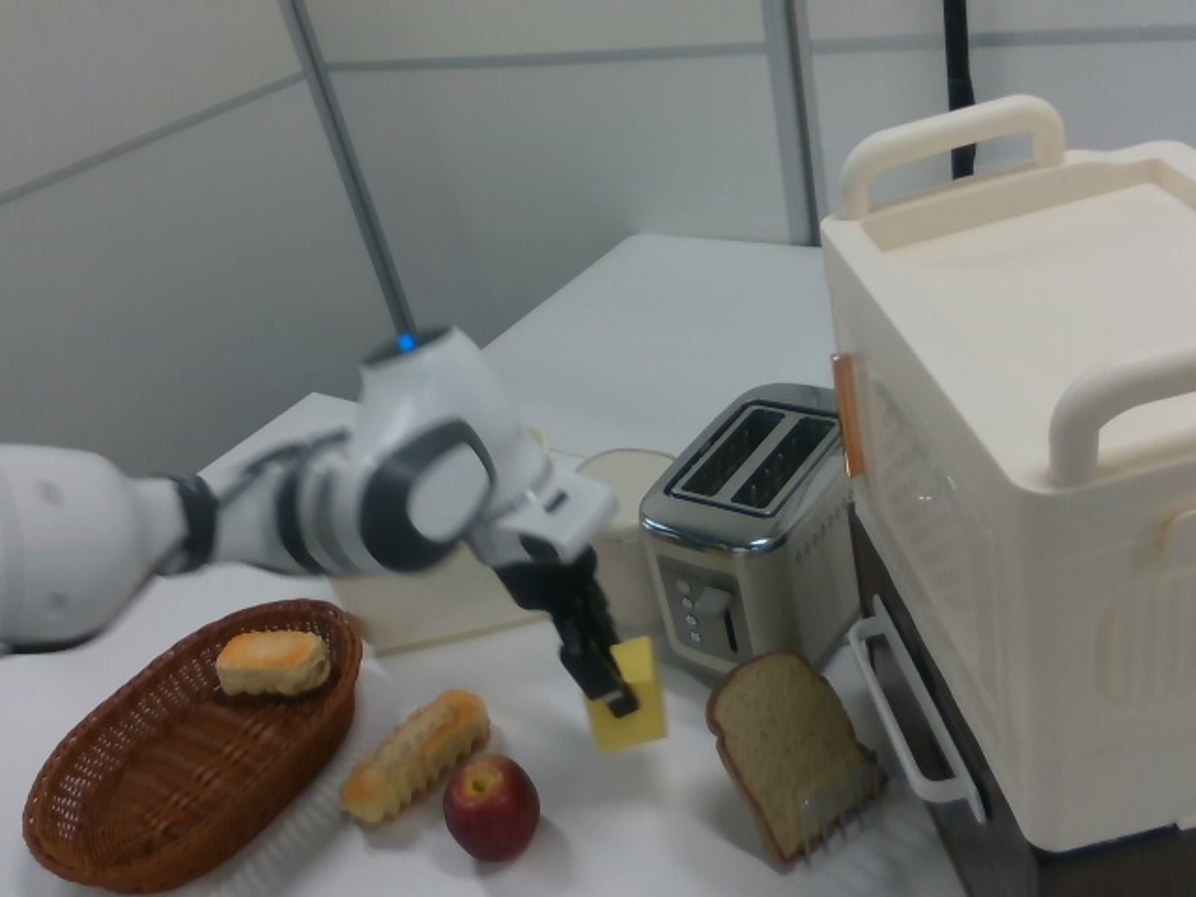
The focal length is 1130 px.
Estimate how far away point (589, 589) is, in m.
0.910
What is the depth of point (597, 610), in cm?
88.6
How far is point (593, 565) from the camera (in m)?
0.872
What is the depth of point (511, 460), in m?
0.807
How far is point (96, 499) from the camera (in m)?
0.570
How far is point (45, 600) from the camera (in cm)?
54.7
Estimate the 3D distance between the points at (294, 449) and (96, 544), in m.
0.250
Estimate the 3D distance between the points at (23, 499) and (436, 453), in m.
0.259
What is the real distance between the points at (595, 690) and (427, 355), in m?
0.298
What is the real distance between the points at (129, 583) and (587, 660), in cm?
36.3
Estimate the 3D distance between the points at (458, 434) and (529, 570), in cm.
13.9
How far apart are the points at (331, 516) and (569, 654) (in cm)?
21.9
